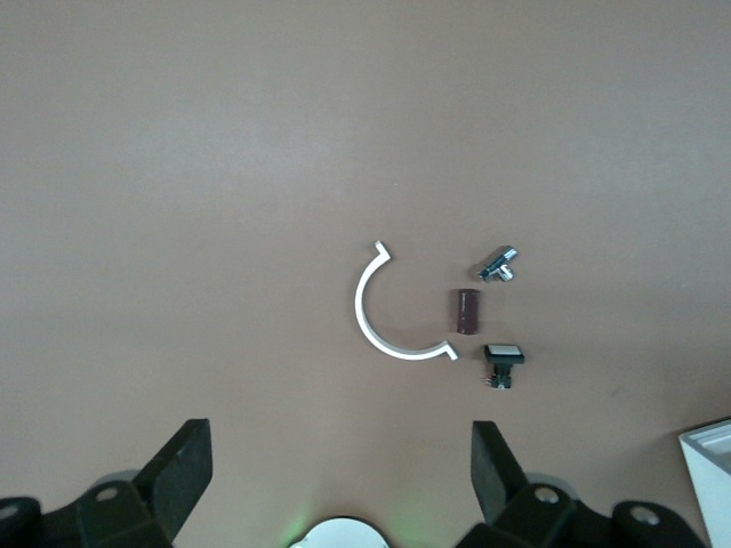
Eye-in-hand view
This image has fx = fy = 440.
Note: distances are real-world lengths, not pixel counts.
Report the point-to-point distance between the spot at (643, 89) and the spot at (350, 180). Reply in plain English.
Roughly 0.408 m in a straight line.
the spot at (643, 89) further than 0.4 m from cam
Write 1 for yes and 0 for no.
1
The spot at (416, 250) — depth? Reply in plain English.
I'd say 0.633 m.
Camera-to-spot at (112, 254) range? Reply in plain English.
Depth: 0.661 m.
